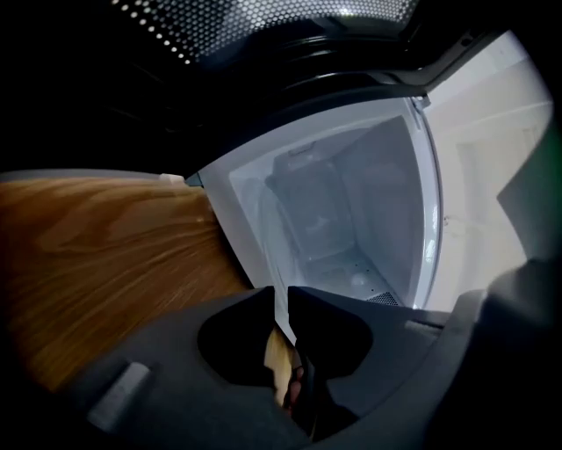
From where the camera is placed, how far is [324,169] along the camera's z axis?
1.085 ft

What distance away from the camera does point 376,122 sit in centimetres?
8.7

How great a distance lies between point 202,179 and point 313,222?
1.051ft

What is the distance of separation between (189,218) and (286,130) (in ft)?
0.365

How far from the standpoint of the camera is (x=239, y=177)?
4.74 inches

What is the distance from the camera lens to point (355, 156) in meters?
0.218

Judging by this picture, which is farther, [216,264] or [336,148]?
[336,148]

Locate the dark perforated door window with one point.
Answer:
[266, 12]

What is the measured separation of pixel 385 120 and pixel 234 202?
0.160 meters

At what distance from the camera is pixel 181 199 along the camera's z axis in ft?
0.332

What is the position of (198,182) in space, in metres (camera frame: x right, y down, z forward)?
(-0.076, -0.037, 0.108)

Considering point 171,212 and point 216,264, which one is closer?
point 171,212

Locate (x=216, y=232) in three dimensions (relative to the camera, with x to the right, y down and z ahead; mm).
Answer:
(-70, 11, 135)

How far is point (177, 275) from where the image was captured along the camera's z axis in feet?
0.258

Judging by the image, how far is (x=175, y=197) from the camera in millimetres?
95

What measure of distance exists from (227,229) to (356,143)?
0.793ft

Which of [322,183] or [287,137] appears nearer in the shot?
[287,137]

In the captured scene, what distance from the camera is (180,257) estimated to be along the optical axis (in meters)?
0.086
